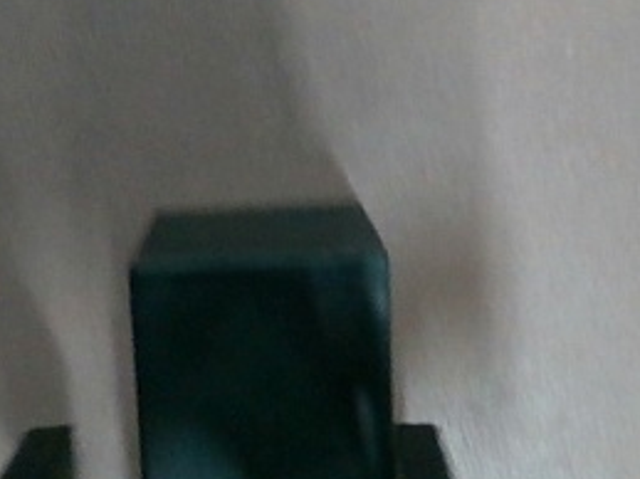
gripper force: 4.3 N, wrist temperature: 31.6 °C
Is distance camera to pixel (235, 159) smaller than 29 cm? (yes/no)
yes
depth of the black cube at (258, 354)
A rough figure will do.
13 cm
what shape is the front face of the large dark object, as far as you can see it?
flat and roughly rectangular
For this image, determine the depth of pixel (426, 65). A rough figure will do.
16 cm
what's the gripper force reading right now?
the gripper force is 4.3 N.
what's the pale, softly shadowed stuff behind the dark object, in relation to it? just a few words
a pale surface behind it
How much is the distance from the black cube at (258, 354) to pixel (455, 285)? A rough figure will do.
5 cm
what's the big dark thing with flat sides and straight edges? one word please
block
